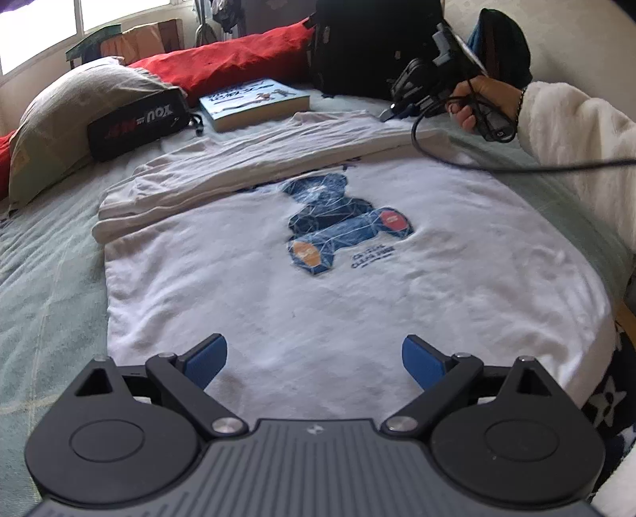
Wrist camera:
<question>Tell me the distance from the camera to the point at (302,333). A rough figure will do. Tell me briefly.</question>
<answer>Depth: 17 cm.</answer>
<question>is the point at (134,233) behind the point at (233,185) depth-wise</question>
<answer>no</answer>
<question>Checking: how far is the shirt @ (318,286) from my camera right now? A rough figure will do. Tell me briefly.</question>
<answer>I'd estimate 20 cm.</answer>
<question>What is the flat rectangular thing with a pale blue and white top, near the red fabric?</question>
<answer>A book</answer>
<question>please estimate depth for the point at (76,289)
A rough figure will do. Tell me briefly.</question>
<answer>Around 20 cm.</answer>
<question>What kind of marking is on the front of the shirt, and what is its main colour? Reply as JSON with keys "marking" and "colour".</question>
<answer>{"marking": "printed graphic", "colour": "blue"}</answer>
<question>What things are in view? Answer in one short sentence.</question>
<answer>A white shirt, a pillow, a book, a black case, red fabric, bags and a hand holding a black device with a cable are in view on or around a bed.</answer>
